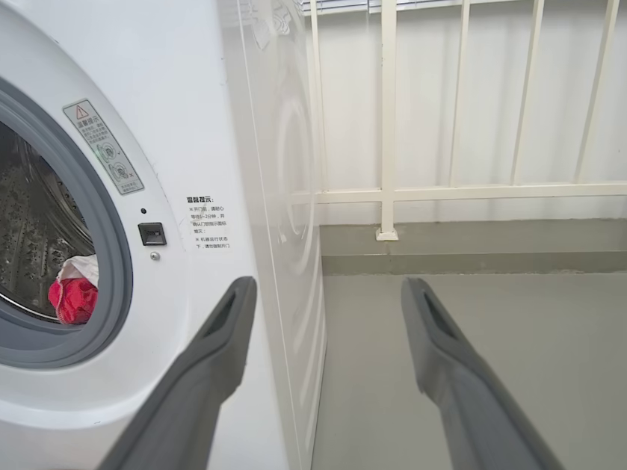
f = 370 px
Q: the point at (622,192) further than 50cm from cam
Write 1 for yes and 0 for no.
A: 1
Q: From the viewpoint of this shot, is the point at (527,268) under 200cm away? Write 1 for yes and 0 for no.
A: 1
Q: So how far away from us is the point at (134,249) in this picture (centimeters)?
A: 35.3cm
